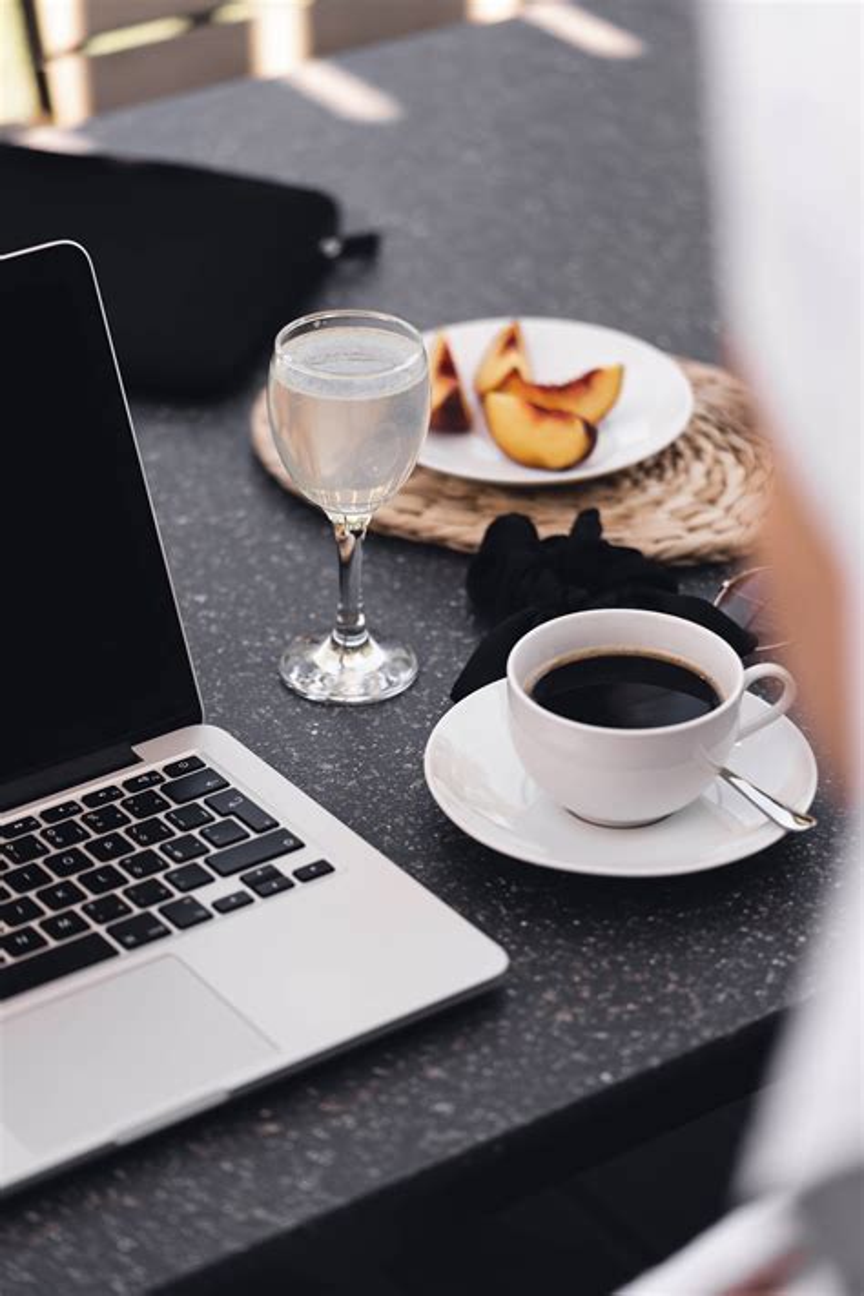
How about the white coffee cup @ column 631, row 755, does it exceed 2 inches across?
Yes.
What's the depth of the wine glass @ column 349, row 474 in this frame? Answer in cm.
123.7 centimeters.
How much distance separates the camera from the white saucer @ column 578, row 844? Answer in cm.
112.7 centimeters.
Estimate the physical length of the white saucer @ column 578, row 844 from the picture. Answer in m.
0.162 meters.
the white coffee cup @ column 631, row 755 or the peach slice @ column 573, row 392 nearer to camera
The white coffee cup.
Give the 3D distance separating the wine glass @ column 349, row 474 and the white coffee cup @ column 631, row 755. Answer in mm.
220 millimeters.
